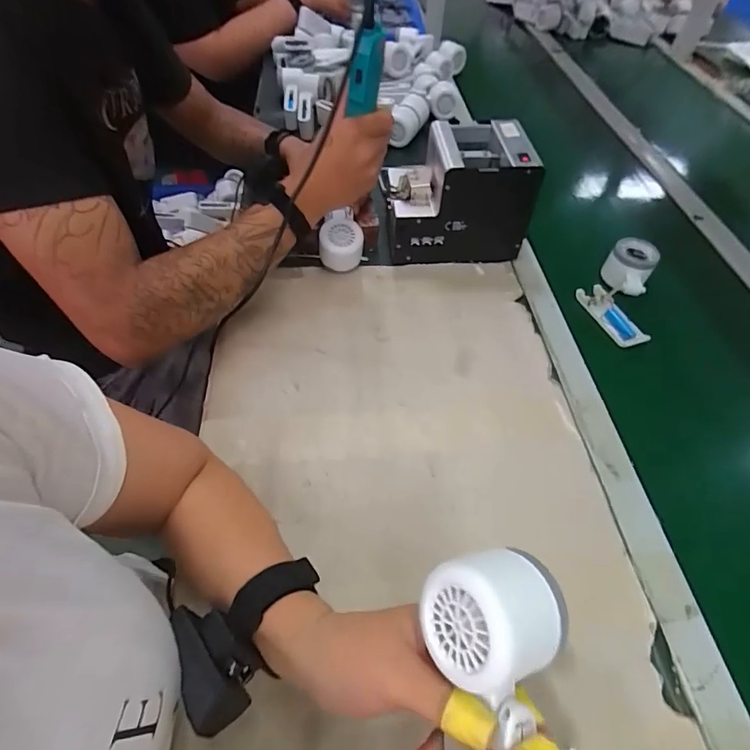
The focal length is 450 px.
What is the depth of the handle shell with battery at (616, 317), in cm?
60.4
